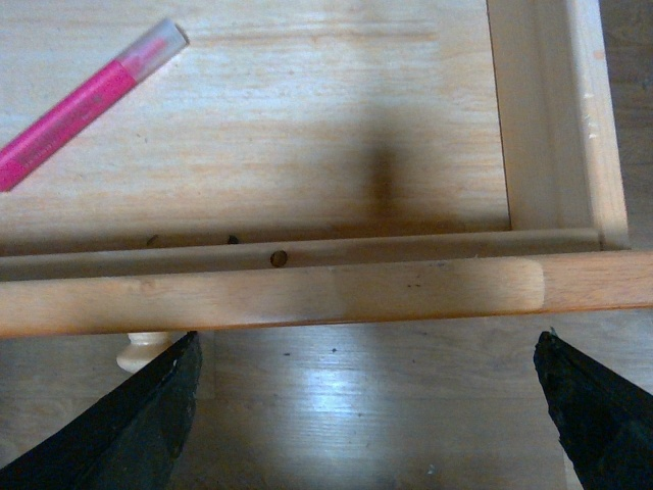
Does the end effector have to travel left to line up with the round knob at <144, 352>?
Yep
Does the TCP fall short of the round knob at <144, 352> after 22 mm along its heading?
Yep
